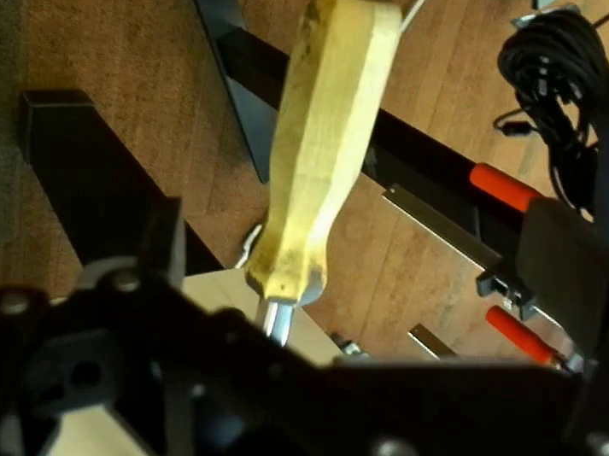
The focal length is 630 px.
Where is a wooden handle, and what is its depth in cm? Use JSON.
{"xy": [348, 34], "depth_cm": 20.4}
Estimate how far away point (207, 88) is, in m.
1.212
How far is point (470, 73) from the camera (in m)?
1.564
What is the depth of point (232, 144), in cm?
130.5
